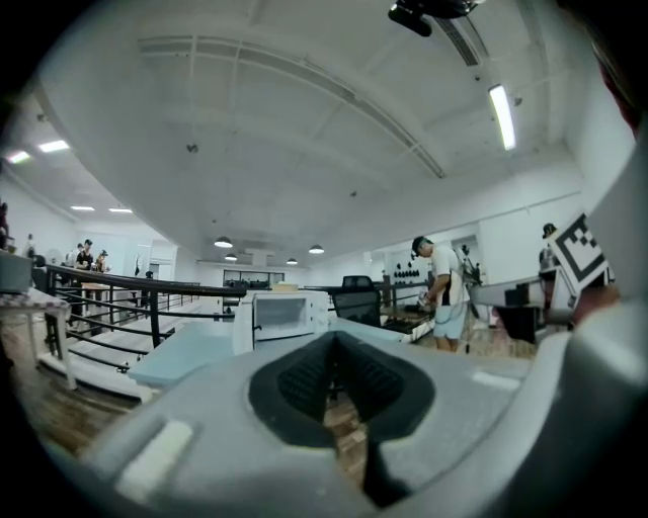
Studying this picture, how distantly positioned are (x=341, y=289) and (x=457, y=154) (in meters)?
3.453

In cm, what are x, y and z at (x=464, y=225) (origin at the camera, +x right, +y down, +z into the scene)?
(280.1, -65.0, 254.8)

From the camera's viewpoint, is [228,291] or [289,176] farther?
[289,176]

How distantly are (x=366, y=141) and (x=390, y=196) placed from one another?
1.941m

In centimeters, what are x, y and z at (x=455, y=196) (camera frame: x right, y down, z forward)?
(272.6, -129.8, 265.2)

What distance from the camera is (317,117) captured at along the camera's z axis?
1.903 metres

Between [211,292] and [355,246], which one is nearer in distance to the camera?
[211,292]

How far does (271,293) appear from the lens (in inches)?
29.64

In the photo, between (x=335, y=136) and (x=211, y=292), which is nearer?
(x=211, y=292)

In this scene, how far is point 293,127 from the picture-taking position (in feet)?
6.728

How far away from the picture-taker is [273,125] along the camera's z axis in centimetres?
196.1

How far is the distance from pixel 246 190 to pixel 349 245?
3.437 metres

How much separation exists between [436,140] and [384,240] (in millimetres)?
2647

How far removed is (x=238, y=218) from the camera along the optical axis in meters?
4.542

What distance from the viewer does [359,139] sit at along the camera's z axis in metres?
2.309

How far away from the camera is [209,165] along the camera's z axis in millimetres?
2447

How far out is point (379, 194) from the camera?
399.7 cm
